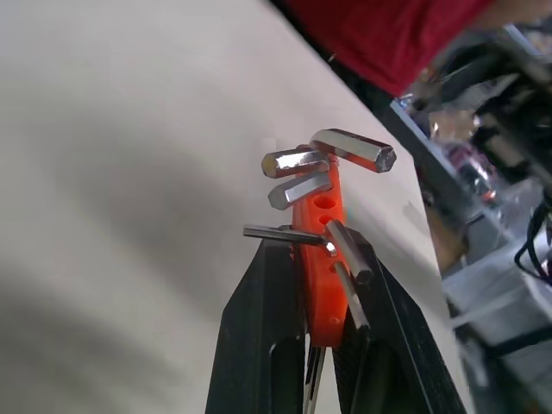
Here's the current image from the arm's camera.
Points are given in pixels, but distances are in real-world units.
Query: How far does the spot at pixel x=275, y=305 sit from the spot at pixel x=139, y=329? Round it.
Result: The distance is about 7 centimetres.
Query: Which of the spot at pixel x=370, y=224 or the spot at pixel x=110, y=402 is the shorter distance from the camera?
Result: That's the spot at pixel x=110, y=402.
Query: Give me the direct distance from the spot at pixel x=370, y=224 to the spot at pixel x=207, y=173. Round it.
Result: About 18 centimetres.
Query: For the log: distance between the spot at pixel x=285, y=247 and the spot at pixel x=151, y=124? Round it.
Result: Just about 13 centimetres.
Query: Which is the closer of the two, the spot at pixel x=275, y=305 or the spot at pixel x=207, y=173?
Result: It's the spot at pixel x=275, y=305.
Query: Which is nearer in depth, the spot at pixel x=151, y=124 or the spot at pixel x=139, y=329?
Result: Should be the spot at pixel x=139, y=329.
